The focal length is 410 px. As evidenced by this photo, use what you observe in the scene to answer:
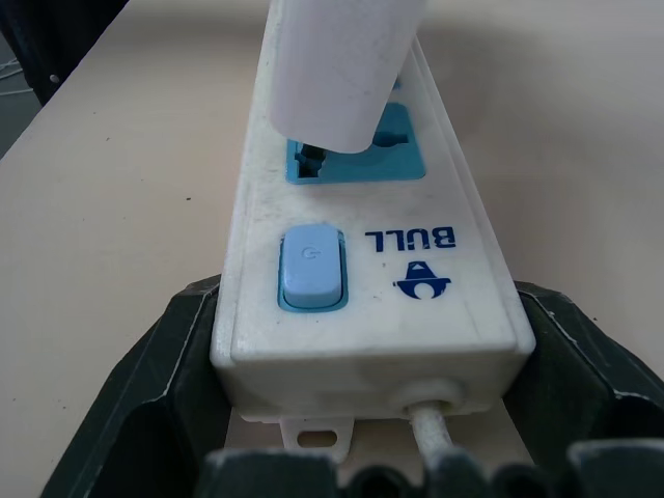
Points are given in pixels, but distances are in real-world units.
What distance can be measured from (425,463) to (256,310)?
0.039m

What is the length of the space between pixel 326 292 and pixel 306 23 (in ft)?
0.147

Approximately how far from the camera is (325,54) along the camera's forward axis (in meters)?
0.069

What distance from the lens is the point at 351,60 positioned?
69mm

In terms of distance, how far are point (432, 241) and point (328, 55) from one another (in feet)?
0.128

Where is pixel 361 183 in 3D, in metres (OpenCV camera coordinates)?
(0.008, -0.015, 0.092)

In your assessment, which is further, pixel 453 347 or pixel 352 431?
pixel 352 431

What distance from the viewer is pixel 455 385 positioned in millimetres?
73

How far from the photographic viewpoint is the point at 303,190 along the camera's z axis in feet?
0.299

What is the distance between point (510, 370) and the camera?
71mm

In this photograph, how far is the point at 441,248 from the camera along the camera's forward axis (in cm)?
7.9

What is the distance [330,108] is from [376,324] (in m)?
0.040

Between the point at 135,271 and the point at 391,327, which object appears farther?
the point at 135,271

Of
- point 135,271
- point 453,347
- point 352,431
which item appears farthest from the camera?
point 135,271

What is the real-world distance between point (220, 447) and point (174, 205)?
0.299 feet

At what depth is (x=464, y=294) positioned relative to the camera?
0.239 ft

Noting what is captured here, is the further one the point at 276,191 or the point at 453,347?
the point at 276,191

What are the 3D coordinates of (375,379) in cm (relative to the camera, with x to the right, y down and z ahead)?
(0.8, 2.3, 7.1)

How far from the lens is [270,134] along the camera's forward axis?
10.5 cm

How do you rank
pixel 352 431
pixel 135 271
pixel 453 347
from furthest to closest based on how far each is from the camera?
pixel 135 271, pixel 352 431, pixel 453 347

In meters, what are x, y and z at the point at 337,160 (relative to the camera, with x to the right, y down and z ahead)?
(0.003, -0.021, 0.096)

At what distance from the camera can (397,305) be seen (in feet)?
0.236

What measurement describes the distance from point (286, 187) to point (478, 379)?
55 mm
